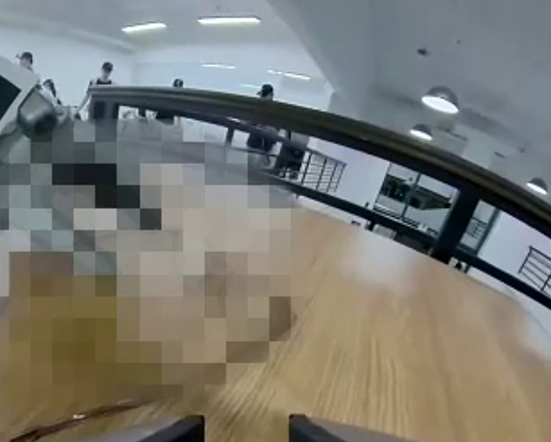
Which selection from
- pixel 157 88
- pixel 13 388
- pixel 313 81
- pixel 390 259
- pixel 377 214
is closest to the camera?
pixel 13 388

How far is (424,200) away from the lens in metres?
5.80

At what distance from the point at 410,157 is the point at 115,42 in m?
6.49

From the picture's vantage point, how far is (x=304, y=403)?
13.6cm

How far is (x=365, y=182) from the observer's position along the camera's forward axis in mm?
6095

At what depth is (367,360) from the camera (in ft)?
0.63

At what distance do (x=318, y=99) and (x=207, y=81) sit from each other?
2.24 meters

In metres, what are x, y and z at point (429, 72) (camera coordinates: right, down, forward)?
(2.465, -2.452, 4.052)

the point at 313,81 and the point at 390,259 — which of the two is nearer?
the point at 390,259

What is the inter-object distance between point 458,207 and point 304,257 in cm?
56.4

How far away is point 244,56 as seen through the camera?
16.111 feet

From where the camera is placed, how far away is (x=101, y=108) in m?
1.10

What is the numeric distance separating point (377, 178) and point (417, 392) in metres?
6.34

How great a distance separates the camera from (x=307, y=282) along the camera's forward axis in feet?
0.96

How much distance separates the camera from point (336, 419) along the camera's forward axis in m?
0.13

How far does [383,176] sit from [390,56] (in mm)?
2615

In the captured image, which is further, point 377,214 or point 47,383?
point 377,214

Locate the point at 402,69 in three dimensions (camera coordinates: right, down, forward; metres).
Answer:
(2.079, -2.538, 4.221)

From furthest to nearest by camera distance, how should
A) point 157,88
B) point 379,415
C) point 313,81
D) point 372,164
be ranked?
point 372,164 > point 313,81 > point 157,88 > point 379,415

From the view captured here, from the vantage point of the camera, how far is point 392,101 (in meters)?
5.35

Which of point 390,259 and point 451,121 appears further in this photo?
point 451,121

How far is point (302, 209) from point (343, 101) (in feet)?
17.40

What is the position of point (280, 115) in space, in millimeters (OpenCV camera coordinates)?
(18, -309, 805)
